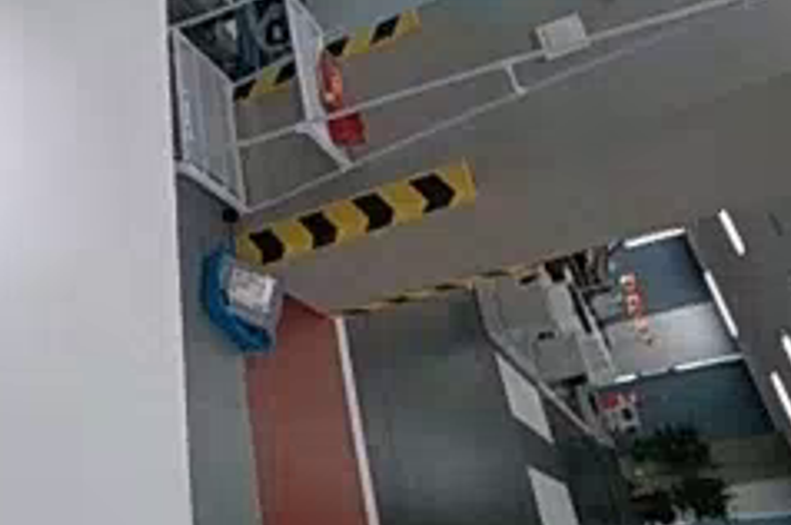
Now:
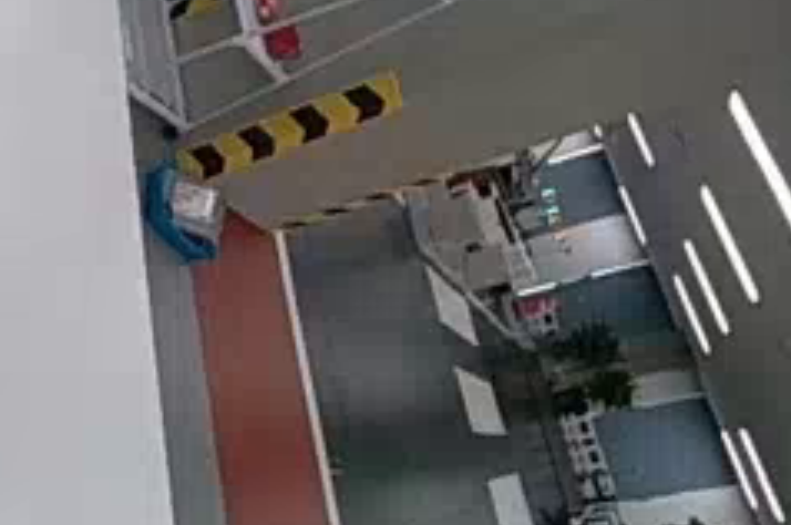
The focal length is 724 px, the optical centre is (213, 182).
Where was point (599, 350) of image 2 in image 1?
[688, 453]
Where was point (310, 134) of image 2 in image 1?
[374, 223]
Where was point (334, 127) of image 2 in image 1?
[399, 217]
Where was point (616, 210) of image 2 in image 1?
[702, 299]
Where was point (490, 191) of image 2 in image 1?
[563, 275]
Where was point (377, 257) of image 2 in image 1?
[444, 346]
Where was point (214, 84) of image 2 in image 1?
[276, 170]
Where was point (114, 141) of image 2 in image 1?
[159, 289]
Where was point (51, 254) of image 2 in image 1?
[77, 442]
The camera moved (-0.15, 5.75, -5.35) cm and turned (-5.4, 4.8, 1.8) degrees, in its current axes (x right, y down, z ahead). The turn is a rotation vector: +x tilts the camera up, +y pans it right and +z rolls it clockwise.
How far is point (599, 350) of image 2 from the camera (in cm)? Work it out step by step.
Same point in image 1: (688, 453)
Lens distortion: small
With the camera's turn undone = (688, 453) rotated by (5.4, -4.8, -1.8) degrees = (600, 354)
Parallax in y = 354 - 350 = 4 px, too small to triangulate
Estimated depth ≈ 1250.4 cm
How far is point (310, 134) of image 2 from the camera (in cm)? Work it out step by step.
Same point in image 1: (374, 223)
Lens distortion: small
With the camera's turn undone = (374, 223) rotated by (5.4, -4.8, -1.8) degrees = (311, 151)
Parallax in y = 151 - 134 = 17 px
Pixels from centre = 151 - 182 = -31 px
Depth = (focal length * move down - pixels from centre * move ahead) / parallax = (724 * 5.75 - (-31) * (-5.35)) / 17 = (4163 - 165.85) / 17 = 3997.15 / 17 = 235.1 cm
